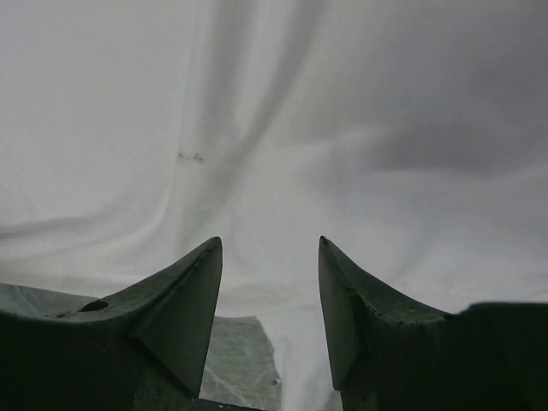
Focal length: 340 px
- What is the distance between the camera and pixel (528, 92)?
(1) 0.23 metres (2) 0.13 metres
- 2
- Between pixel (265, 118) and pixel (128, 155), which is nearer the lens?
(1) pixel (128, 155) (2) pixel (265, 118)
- 2
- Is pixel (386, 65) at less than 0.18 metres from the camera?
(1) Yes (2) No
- 1
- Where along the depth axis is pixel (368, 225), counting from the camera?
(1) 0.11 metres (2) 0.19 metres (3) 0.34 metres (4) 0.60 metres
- 2
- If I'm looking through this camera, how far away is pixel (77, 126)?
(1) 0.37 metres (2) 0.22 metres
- 2
